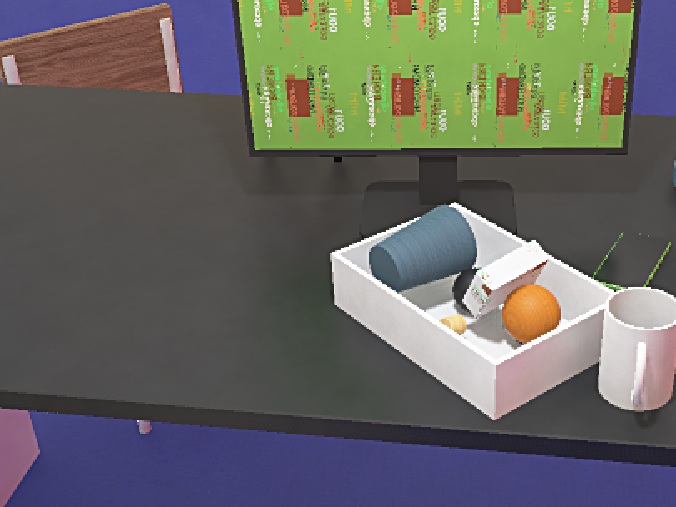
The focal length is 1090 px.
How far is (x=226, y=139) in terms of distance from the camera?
1.82m

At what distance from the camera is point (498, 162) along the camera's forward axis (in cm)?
170.0

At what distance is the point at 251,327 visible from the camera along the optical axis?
1349 mm

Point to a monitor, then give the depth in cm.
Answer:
(436, 42), 143.5 cm

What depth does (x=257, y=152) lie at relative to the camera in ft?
5.06

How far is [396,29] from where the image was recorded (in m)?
1.43

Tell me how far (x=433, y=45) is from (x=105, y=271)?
1.728 feet

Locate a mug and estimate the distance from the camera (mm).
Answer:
(638, 351), 1104 mm

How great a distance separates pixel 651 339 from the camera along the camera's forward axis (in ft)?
3.65

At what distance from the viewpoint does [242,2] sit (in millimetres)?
1432

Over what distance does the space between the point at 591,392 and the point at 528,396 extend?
0.244 feet

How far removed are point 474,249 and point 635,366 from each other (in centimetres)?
26.9

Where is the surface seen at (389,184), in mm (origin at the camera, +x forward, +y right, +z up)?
(1634, 78, 103)

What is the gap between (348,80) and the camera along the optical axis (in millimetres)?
1474

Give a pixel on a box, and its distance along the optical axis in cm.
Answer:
(504,277), 122.5 cm

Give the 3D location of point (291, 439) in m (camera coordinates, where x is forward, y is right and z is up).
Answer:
(2.567, -0.110, -0.439)
